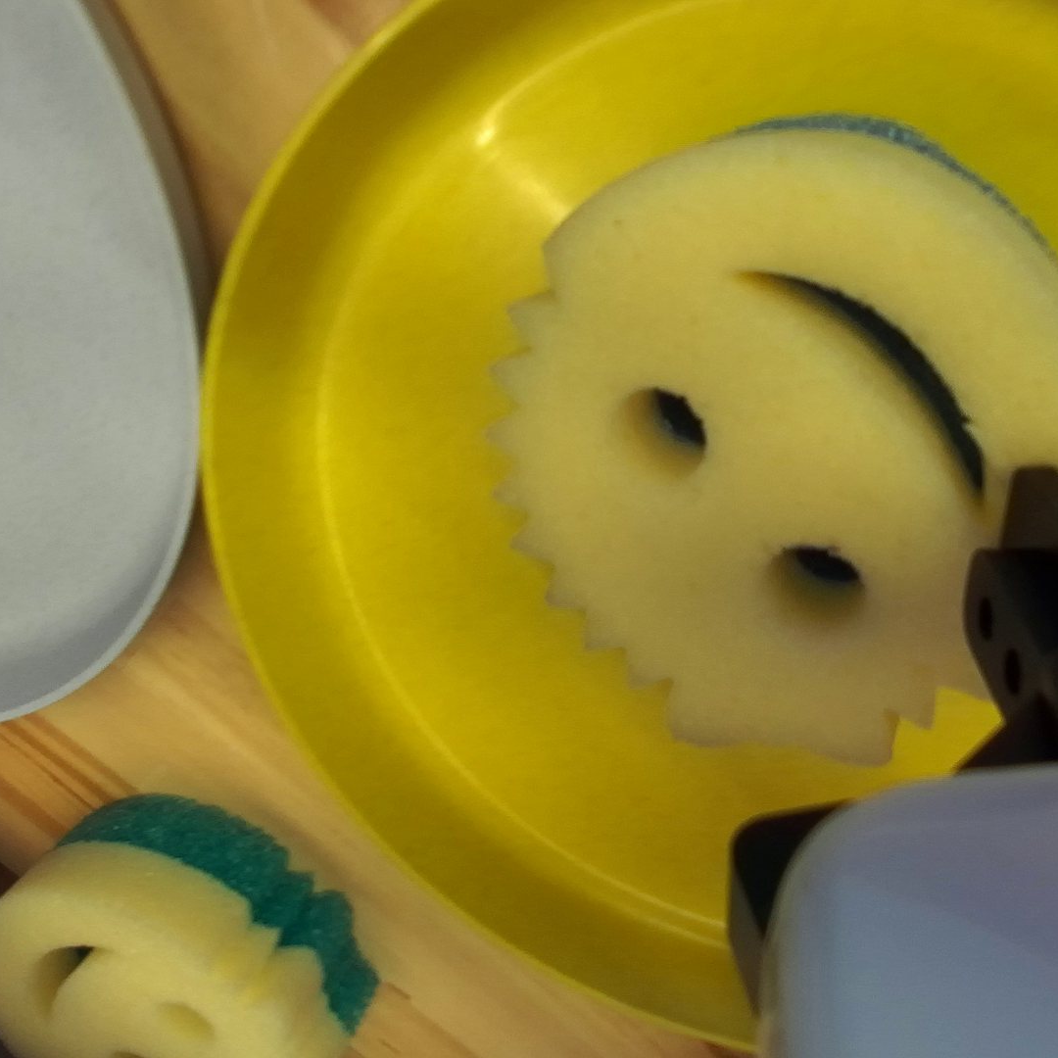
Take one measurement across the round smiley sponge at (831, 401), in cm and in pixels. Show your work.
True span ≈ 9.9 cm
Opposite edges: (587, 634), (1023, 218)
Span in pixels = sqrt((1023 - 587)^2 + (634 - 218)^2) = 603 px
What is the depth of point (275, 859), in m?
0.294
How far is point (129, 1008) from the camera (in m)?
0.283
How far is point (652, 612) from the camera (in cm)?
18.4
